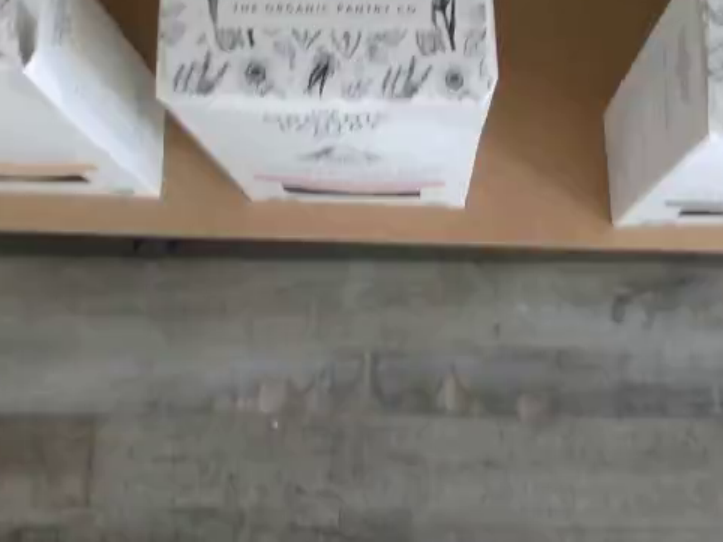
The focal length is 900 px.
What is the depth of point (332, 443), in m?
0.546
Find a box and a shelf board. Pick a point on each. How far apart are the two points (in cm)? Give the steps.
Box: pixel (329, 57), depth ≈ 32.3 cm
Shelf board: pixel (579, 11), depth ≈ 51.7 cm
Offset in the image plane ≈ 14.2 cm
Depth offset = 51.7 - 32.3 = 19.4 cm
Total distance = sqrt(offset in the image plane^2 + depth offset^2) = sqrt(14.2^2 + 19.4^2) = 24.0 cm
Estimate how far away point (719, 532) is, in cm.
53.4
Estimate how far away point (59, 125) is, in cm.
38.3
